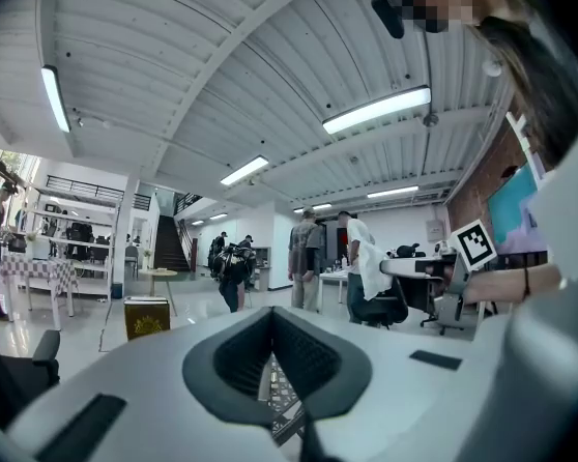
Looking at the spot at (254, 178) and the spot at (223, 261), what sits nearer the lens is the spot at (223, 261).
How much farther the spot at (350, 147) is than the spot at (222, 115) from the camera: 0.55 m.
Between the spot at (347, 196) and the spot at (139, 331), the nearer to the camera turns out to be the spot at (139, 331).
Measured from the camera, the spot at (235, 190) is 3.80 m away.
